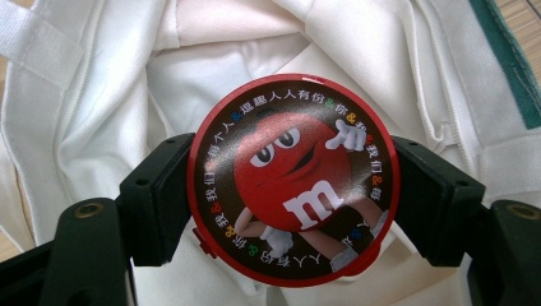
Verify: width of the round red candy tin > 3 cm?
yes

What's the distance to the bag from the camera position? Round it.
16 cm

